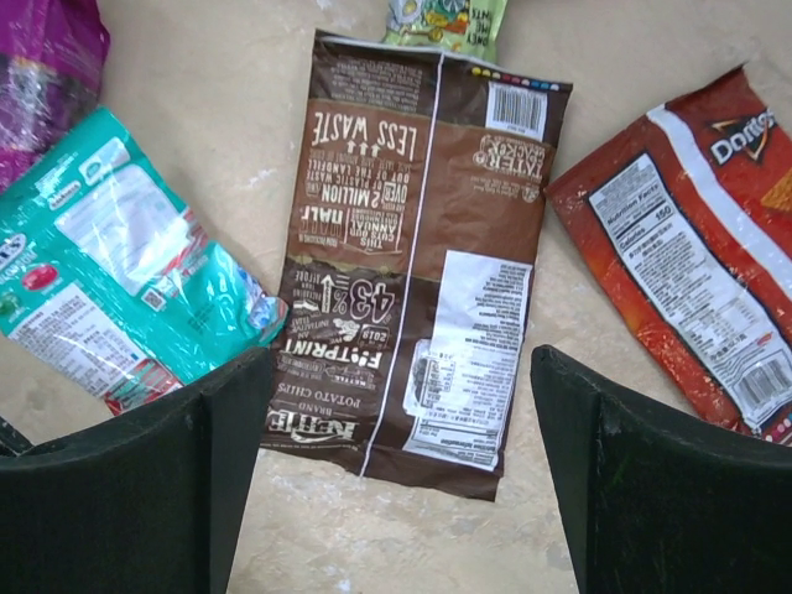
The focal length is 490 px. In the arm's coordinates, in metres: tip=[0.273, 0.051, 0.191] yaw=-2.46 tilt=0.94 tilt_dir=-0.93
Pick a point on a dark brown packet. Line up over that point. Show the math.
Dark brown packet: at (355, 256)
Spot straight below the gripper: (391, 339)
Gap right in the image ≈ -0.022 m
Gap up in the image ≈ 0.054 m
Image right, in the arm's axes = (cos(yaw), sin(yaw)) = (cos(-2.46), sin(-2.46)) = (-0.777, -0.630)
Image up, in the arm's axes = (-sin(yaw), cos(yaw)) = (0.630, -0.777)
Move = gap right · image right + gap up · image up = -0.022 · (-0.777, -0.630) + 0.054 · (0.630, -0.777) = (0.051, -0.028) m
Target = tip + move = (0.273, 0.051) + (0.051, -0.028) = (0.324, 0.023) m
Distance to move = √(0.051² + (-0.028)²) = 0.058 m
Lined up already (within 0.02 m)? 0.058 ≥ 0.02, so no
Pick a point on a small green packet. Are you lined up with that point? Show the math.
Small green packet: at (121, 296)
Spot straight below the gripper: (391, 339)
Gap right in the image ≈ -0.160 m
Gap up in the image ≈ 0.028 m
Image right, in the arm's axes = (cos(yaw), sin(yaw)) = (cos(-2.46), sin(-2.46)) = (-0.777, -0.630)
Image up, in the arm's axes = (-sin(yaw), cos(yaw)) = (0.630, -0.777)
Move = gap right · image right + gap up · image up = -0.160 · (-0.777, -0.630) + 0.028 · (0.630, -0.777) = (0.142, 0.079) m
Target = tip + move = (0.273, 0.051) + (0.142, 0.079) = (0.415, 0.130) m
Distance to move = √(0.142² + 0.079²) = 0.162 m
Lined up (within 0.02 m)? 0.162 ≥ 0.02, so no
